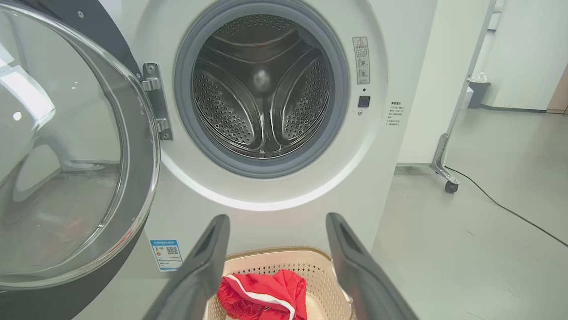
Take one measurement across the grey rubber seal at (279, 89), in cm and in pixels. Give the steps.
Real size ≈ 31.3 cm
Edges: (174, 89), (349, 89)
Size in the image = 349 - 174 = 175 px
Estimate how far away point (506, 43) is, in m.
2.44
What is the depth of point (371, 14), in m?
0.38
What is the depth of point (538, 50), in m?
2.31
